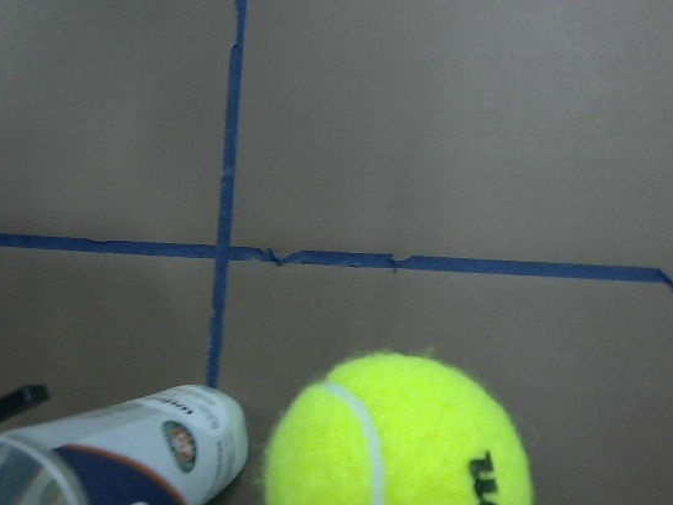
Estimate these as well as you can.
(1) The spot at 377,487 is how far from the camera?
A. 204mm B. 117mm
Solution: B
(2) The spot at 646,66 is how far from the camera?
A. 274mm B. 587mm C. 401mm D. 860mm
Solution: C
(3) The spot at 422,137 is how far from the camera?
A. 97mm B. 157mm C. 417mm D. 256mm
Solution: C
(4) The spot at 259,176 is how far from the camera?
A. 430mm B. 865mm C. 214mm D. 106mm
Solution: A
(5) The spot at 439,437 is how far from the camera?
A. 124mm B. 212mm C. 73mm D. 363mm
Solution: A
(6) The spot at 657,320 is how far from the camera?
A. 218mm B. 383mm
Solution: B
